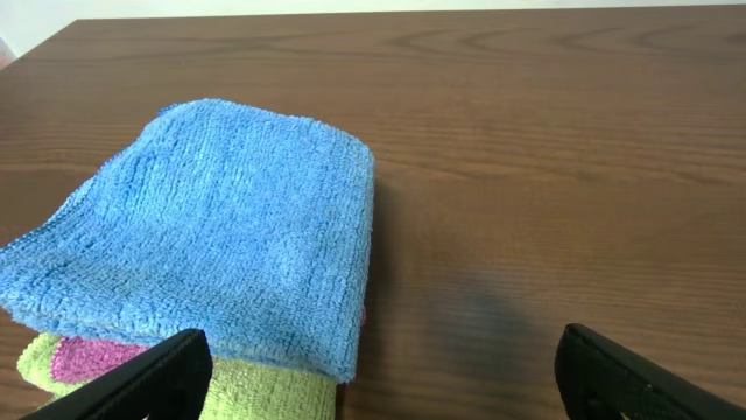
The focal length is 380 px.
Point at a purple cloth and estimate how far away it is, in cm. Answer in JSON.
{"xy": [86, 357], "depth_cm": 16.5}
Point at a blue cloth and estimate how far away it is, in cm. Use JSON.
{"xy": [208, 238], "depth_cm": 16.6}
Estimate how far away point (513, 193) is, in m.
0.295
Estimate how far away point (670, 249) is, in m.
0.252
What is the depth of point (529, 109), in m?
0.369
